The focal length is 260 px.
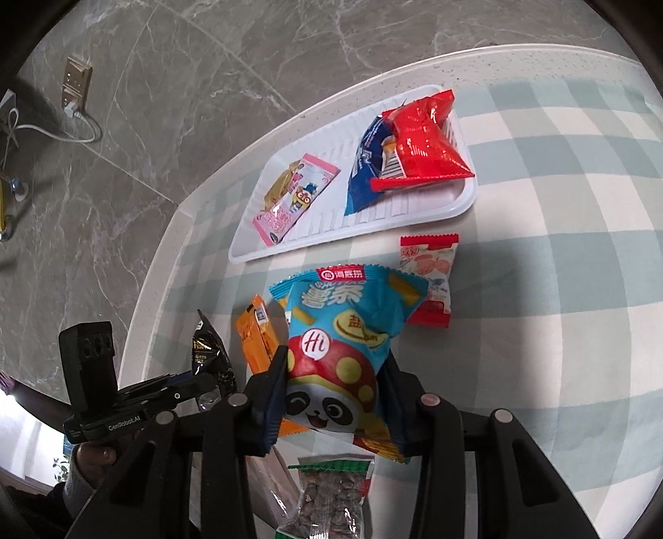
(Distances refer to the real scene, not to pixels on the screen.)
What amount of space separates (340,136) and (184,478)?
1.146 feet

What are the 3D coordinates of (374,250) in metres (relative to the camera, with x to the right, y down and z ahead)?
(0.033, -0.029, 0.198)

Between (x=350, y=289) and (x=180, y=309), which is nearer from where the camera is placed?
(x=350, y=289)

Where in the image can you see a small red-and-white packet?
(431,278)

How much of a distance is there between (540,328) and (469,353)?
0.152 ft

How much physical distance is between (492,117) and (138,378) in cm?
77.0

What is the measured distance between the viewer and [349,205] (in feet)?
0.76

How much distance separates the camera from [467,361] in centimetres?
12.7

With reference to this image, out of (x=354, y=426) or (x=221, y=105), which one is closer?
(x=354, y=426)

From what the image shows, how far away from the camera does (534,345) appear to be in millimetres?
105

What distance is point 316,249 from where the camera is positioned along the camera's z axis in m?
0.24

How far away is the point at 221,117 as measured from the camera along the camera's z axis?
310 mm

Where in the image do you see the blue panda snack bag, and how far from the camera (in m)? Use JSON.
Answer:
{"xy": [344, 345], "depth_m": 0.092}

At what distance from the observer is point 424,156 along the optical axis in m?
0.14

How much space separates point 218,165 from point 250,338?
39.1 cm

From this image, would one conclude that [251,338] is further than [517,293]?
Yes

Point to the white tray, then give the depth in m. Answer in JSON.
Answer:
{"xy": [414, 215], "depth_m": 0.153}

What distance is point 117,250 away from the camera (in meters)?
0.44

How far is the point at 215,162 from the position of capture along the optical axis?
41.5 cm

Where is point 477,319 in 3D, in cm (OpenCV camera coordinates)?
(8.5, 1.9, 13.2)
